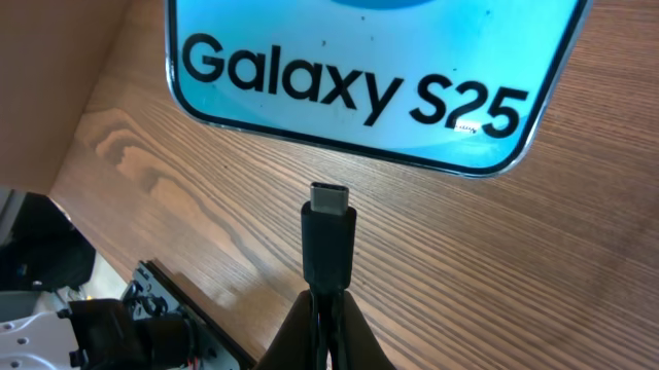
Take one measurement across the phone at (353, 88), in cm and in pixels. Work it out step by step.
True size ≈ 6.9 cm
Edge pixels: (170, 88), (553, 88)
Size in pixels = 553 − 170 = 383 px
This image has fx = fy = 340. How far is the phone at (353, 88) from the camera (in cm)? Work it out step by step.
Depth = focal length × true size / size in pixels = 340 × 6.9 / 383 = 6.1 cm
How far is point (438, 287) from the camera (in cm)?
30.8
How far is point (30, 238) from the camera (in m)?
1.915
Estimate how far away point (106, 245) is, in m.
0.577
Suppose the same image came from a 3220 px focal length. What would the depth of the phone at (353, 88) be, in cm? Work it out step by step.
Depth = focal length × true size / size in pixels = 3220 × 6.9 / 383 = 58.0 cm
